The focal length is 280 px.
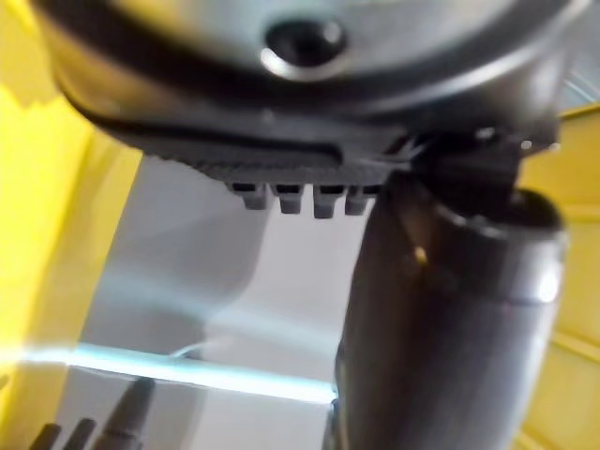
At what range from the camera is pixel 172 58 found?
0.146 ft

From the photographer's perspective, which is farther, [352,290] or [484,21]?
[352,290]

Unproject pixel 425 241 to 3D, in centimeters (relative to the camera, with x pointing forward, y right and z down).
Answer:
(5.2, 2.1, 0.0)

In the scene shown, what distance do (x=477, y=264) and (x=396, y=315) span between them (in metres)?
0.019

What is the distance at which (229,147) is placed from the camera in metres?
0.056

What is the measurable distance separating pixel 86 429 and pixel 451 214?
0.231 meters

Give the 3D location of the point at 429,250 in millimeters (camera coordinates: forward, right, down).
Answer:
(51, 21, 2)

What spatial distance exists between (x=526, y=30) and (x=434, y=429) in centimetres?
7.1

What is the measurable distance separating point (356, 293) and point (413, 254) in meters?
0.020

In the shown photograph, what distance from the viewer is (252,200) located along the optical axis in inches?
3.98

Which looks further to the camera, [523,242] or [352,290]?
[352,290]

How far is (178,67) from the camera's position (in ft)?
0.148

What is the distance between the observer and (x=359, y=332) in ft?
0.220

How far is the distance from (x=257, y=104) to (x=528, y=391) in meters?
0.072

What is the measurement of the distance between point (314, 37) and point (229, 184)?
2.14 inches

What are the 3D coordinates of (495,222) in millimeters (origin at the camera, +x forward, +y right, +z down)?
(47, 30, -3)

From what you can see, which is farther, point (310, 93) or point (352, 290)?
point (352, 290)

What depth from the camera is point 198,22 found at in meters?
0.042

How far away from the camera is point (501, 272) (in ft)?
0.152

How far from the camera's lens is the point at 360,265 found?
0.068 m

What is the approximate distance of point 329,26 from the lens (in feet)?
0.140
